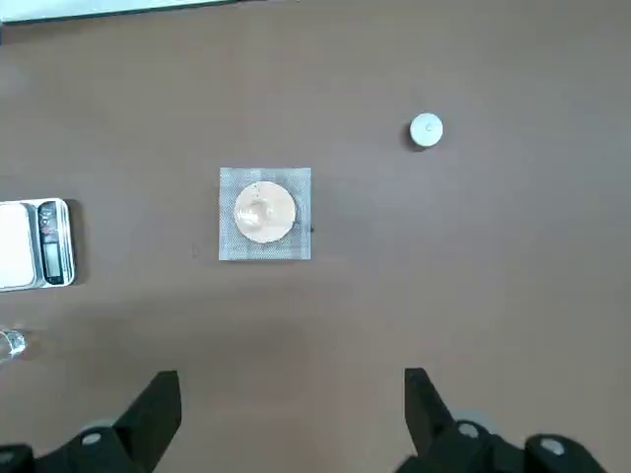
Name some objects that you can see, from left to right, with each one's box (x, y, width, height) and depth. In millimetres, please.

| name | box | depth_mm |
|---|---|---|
| silver digital scale | [0, 198, 75, 94] | 627 |
| white round cap | [234, 181, 62, 62] | 514 |
| white round cap | [410, 113, 34, 35] | 602 |

